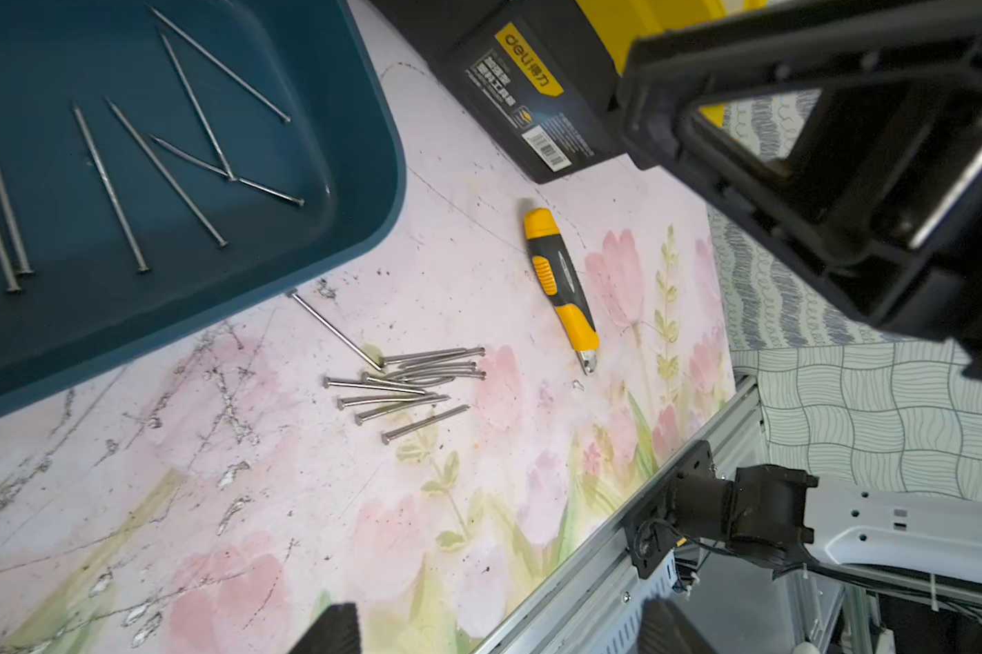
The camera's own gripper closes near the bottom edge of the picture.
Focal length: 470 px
**Question:** How far is the single nail located at (333, 329) displaced sideways from the gripper fingers?
**Answer:** left 10.1 cm

**Question:** The yellow-and-black utility knife located at (563, 283) sits on which side of the fingers, left or right?
**Answer:** right

**Question:** Report the distance the single nail located at (333, 329) lies ahead of the fingertips along the gripper's heading.
**Answer:** 20.0 cm

**Question:** Is the yellow-and-black utility knife located at (563, 283) still farther away than 14 cm along the line the tool tip is pointing?
**Answer:** yes

